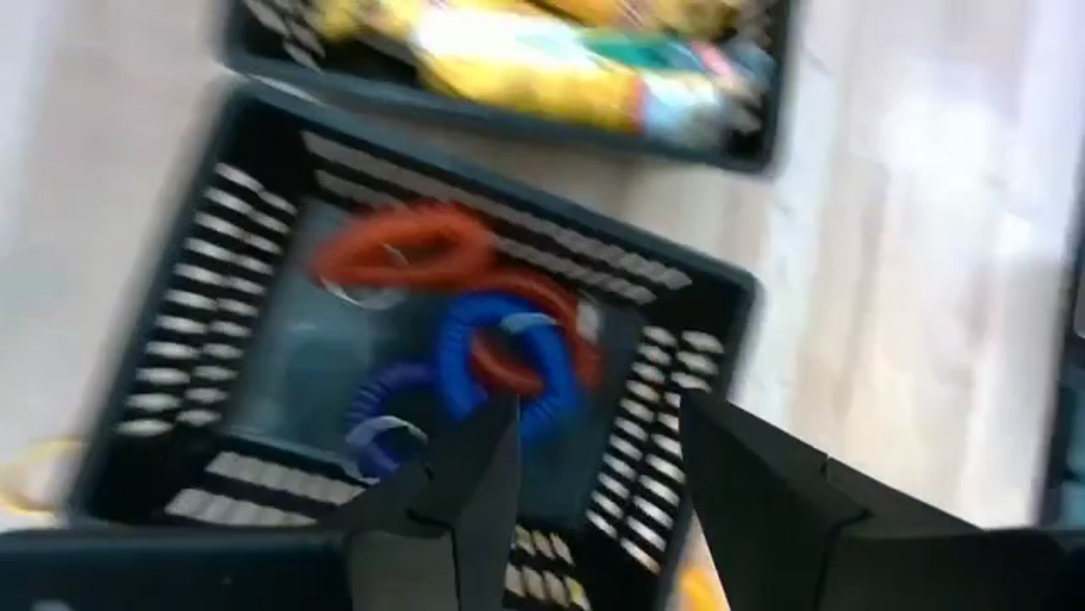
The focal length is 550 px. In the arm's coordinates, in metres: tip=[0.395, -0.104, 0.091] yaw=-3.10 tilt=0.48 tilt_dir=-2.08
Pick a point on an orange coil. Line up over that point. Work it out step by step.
Orange coil: pixel (351, 262)
Spot straight below the gripper: (515, 379)
Error right in the picture ≈ -0.053 m
Error up in the picture ≈ 0.038 m
Picture right, in the arm's axes = (cos(yaw), sin(yaw)) = (cos(-3.10), sin(-3.10)) = (-0.999, -0.042)
Picture up, in the arm's axes = (-sin(yaw), cos(yaw)) = (0.042, -0.999)
Move = error right × picture right + error up × picture up = -0.053 × (-0.999, -0.042) + 0.038 × (0.042, -0.999) = (0.055, -0.036) m
Target = tip + move = (0.395, -0.104) + (0.055, -0.036) = (0.450, -0.140) m
Length of the move = √(0.055² + (-0.036)²) = 0.066 m
Lined up before moving (within 0.02 m)? 0.066 ≥ 0.02, so no
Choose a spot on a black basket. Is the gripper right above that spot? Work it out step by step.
Black basket: pixel (182, 467)
Spot straight below the gripper: (515, 379)
Error right in the picture ≈ -0.097 m
Error up in the picture ≈ -0.022 m
Picture right, in the arm's axes = (cos(yaw), sin(yaw)) = (cos(-3.10), sin(-3.10)) = (-0.999, -0.042)
Picture up, in the arm's axes = (-sin(yaw), cos(yaw)) = (0.042, -0.999)
Move = error right × picture right + error up × picture up = -0.097 × (-0.999, -0.042) + (-0.022) × (0.042, -0.999) = (0.096, 0.026) m
Target = tip + move = (0.395, -0.104) + (0.096, 0.026) = (0.491, -0.078) m
Length of the move = √(0.096² + 0.026²) = 0.099 m
Lined up (within 0.02 m)? 0.099 ≥ 0.02, so no
